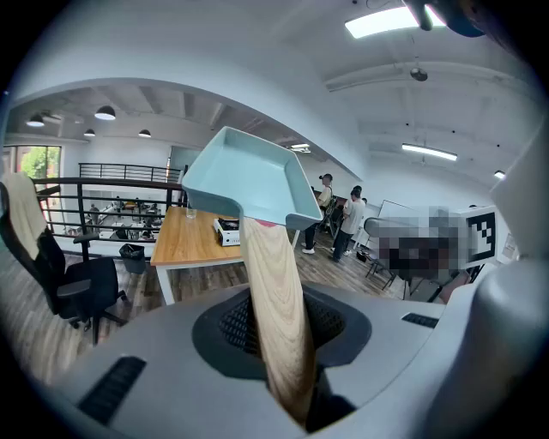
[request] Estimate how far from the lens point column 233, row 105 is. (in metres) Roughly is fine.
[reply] 1.32 metres
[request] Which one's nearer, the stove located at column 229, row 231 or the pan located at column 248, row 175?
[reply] the pan
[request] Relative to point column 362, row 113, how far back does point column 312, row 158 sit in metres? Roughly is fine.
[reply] 3.22 metres
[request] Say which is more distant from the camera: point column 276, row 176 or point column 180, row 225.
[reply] point column 180, row 225
